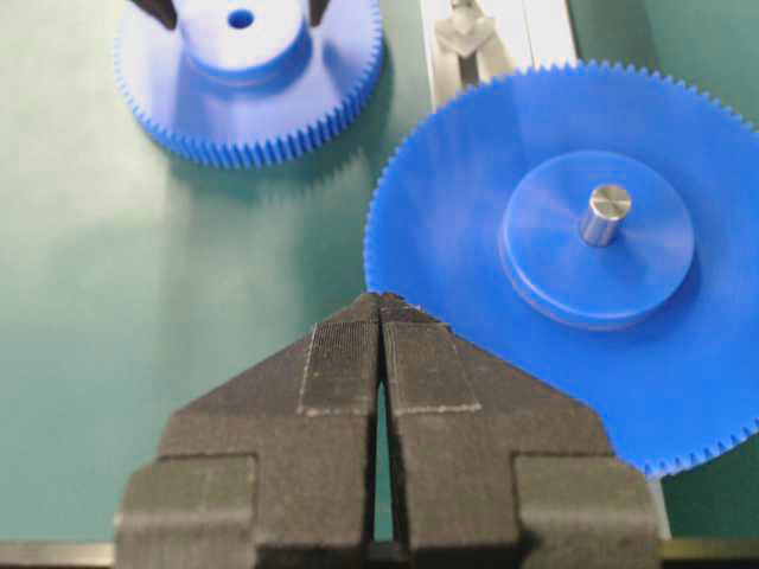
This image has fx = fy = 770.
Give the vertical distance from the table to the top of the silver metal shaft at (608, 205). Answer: 8.1 cm
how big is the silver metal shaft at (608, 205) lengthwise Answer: 2.1 cm
